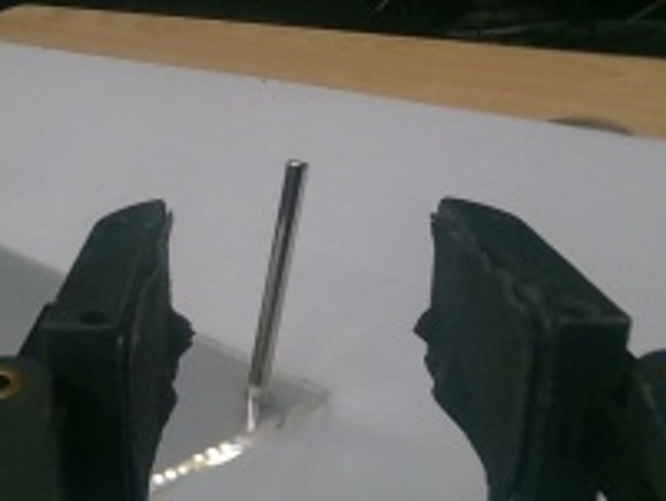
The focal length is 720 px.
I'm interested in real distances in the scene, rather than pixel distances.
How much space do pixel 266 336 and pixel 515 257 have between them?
13.3cm

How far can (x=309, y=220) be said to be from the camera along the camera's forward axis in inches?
10.94

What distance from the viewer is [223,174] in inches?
12.27

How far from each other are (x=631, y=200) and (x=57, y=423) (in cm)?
23.6

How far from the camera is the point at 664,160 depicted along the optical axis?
10.87 inches

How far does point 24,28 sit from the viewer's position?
56.7 cm

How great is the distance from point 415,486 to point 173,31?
40.9 centimetres

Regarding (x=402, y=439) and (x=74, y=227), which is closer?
(x=402, y=439)

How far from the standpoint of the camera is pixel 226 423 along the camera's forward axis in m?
0.209

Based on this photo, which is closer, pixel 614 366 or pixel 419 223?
pixel 614 366

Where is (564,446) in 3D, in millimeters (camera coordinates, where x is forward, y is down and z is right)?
(76, 19, 23)

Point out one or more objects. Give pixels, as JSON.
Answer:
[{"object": "pin", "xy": [283, 227]}]

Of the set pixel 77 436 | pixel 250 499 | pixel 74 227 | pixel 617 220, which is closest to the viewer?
pixel 77 436

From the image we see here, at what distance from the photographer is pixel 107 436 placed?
0.231ft

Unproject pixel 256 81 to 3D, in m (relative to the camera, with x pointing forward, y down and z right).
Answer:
(0.379, -0.090, -0.041)

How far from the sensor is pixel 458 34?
1.875 m

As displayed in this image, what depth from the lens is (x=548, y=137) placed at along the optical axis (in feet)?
0.978
